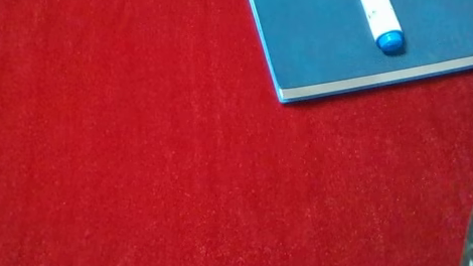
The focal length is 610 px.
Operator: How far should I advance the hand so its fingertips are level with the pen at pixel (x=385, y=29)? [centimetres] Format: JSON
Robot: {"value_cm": 25.9}
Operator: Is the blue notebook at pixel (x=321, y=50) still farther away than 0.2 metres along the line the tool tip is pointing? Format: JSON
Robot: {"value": true}
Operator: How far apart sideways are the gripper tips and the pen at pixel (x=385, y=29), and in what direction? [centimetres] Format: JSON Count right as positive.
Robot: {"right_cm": 12.1}
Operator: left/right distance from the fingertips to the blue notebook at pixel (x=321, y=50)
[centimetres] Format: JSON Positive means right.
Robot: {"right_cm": 8.5}
